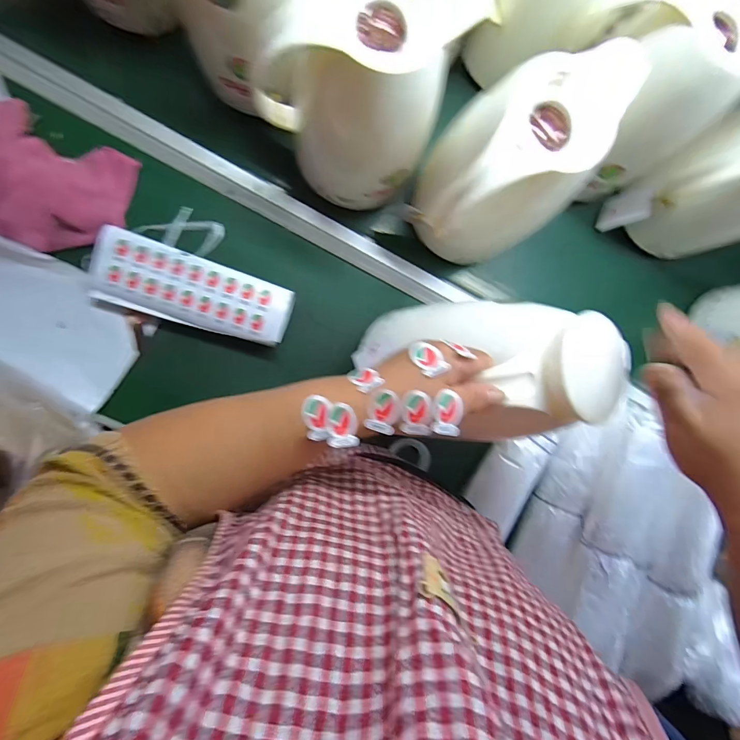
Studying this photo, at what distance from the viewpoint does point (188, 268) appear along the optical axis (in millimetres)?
490

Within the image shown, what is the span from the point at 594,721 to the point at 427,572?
110mm

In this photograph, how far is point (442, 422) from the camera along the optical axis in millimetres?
274

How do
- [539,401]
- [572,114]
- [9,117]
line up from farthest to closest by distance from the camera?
[9,117]
[572,114]
[539,401]

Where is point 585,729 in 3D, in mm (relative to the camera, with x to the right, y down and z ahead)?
(108, 181, 201)

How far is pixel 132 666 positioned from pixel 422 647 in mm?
120

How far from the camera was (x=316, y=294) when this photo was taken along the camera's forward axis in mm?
548

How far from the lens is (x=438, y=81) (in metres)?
0.369

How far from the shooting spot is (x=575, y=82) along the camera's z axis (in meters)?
0.363

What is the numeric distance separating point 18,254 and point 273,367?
0.320 meters

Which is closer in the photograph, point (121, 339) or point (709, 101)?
point (709, 101)

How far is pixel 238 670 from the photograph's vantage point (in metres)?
0.173

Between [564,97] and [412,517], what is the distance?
0.393m

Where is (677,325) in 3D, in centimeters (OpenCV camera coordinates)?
(22.8, -3.3, 29.7)

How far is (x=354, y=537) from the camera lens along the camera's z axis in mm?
265

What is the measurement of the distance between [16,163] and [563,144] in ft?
1.938

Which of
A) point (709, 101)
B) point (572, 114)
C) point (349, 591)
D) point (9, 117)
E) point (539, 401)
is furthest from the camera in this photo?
point (9, 117)

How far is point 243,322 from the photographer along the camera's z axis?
1.637 ft

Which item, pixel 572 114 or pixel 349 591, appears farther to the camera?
pixel 572 114

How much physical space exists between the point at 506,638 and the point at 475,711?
8.3cm

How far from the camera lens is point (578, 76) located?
359mm

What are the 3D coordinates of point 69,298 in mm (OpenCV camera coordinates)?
(-374, -89, 499)

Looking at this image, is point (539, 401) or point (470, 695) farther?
point (539, 401)
